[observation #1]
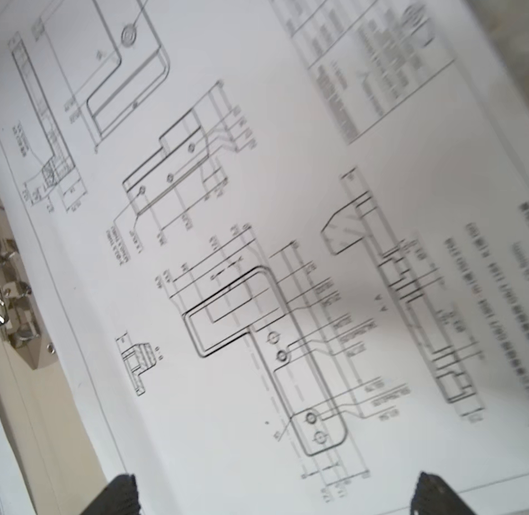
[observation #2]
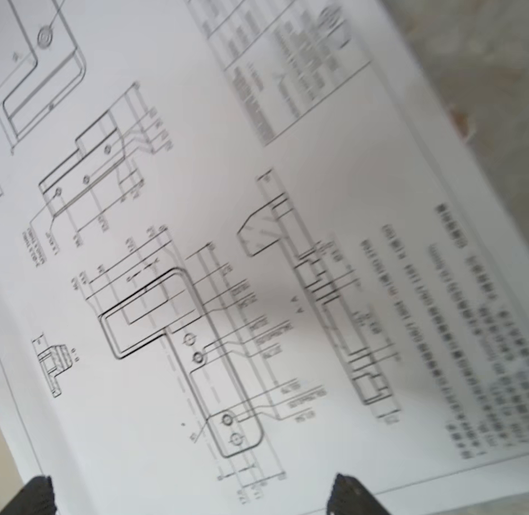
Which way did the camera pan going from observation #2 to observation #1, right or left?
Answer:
left
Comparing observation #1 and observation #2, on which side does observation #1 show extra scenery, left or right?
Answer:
left
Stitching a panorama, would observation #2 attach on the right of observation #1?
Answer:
yes
